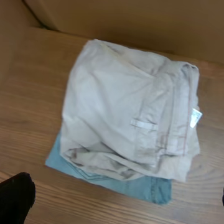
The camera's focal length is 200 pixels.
<question>How far ahead of your fingertips is the denim @ (116,179), counting only the way the gripper faces? Round it. Tell me briefly.</question>
<answer>To be level with the denim @ (116,179), the gripper must still advance 0.22 m.</answer>
<question>How far does the arm still need to advance before the fingertips are even with the shorts @ (128,118)? Round it. Tell me briefly.</question>
<answer>The remaining forward travel before the fingers are even with the shorts @ (128,118) is 0.28 m.</answer>
<question>If the gripper were to line up with the denim @ (116,179), would it shift left or right? Tell me briefly.</question>
<answer>To line up with the denim @ (116,179), the gripper must shift left.</answer>
